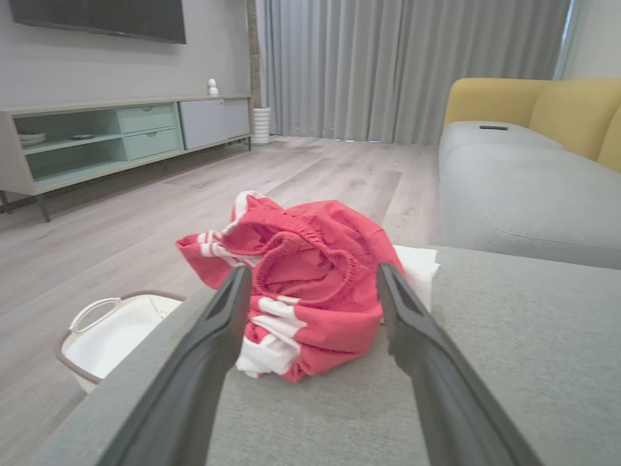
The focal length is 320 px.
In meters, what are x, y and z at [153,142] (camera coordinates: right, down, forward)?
(-1.004, -0.578, 2.032)

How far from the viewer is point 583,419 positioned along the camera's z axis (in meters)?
0.210

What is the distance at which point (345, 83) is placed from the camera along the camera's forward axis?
369.6 cm

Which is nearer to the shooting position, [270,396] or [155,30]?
[270,396]

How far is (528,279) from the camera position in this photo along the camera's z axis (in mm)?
380

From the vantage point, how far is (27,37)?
5.159ft

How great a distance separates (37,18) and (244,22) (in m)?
2.136

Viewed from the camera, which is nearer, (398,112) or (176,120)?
(176,120)

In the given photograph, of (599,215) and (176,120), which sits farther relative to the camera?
(176,120)

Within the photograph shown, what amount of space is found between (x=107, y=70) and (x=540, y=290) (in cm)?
255.8

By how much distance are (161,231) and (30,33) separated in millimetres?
1296

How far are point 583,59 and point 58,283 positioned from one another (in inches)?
141.70

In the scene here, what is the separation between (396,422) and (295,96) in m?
4.157

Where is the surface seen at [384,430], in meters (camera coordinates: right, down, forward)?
(0.052, 0.139, 0.213)

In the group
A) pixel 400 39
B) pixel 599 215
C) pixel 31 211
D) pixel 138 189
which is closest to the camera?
pixel 599 215

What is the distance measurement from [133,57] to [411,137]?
2.833m

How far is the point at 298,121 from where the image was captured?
4046 mm

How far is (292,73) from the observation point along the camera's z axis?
3851mm

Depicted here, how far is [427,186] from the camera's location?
2.109 m

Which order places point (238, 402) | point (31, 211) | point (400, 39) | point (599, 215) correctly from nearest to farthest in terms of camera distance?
point (238, 402)
point (599, 215)
point (31, 211)
point (400, 39)

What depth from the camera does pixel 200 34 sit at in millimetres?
2770

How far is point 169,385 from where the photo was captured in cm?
6.3

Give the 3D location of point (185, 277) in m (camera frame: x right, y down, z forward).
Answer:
(-0.435, 0.154, 1.089)
